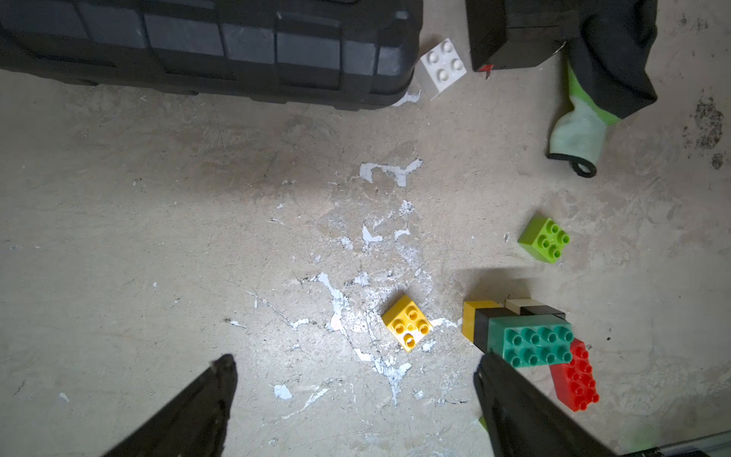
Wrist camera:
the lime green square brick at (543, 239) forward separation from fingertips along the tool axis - 150 mm
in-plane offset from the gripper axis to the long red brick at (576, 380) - 219 mm to the right / 163 mm down
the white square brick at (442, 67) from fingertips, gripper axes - 69 mm to the right / 102 mm up / 191 mm forward
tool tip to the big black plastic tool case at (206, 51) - 172 mm
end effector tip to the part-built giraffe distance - 180 mm
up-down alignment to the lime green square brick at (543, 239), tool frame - 34 mm down
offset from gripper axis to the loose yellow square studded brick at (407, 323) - 40 mm to the right / 88 mm down
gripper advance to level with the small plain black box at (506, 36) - 180 mm
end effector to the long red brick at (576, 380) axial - 104 mm
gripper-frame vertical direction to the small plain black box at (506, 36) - up
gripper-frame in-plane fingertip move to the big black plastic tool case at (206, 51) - 87 mm to the left / 104 mm up
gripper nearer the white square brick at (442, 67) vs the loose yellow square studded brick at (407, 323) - the loose yellow square studded brick
